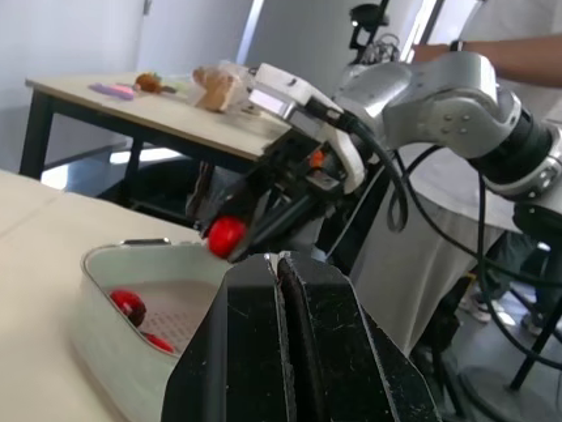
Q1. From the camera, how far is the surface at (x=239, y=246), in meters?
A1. ~0.342 m

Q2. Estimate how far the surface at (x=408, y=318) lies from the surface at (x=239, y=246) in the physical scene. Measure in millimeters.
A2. ~835 mm

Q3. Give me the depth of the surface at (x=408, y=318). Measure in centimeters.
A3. ~109.8 cm

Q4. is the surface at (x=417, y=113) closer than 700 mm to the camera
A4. yes

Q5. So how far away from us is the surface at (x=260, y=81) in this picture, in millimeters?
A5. ~326 mm

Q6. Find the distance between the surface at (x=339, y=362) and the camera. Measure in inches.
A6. ~2.5 in

